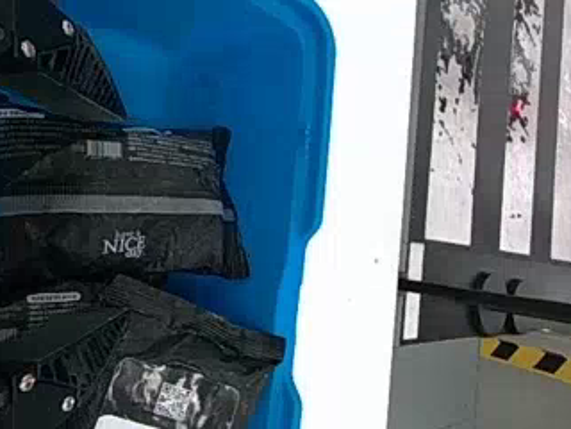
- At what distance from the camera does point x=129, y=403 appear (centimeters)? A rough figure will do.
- Approximately 17 centimeters.
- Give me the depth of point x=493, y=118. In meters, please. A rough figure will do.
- The camera is 2.12 meters from point x=493, y=118.
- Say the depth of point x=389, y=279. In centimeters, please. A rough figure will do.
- Around 36 centimeters.
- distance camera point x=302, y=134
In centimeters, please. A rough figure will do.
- 20 centimeters, roughly.
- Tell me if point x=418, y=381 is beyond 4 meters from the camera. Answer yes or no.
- No
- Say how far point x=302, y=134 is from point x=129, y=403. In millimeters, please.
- About 153 millimeters.
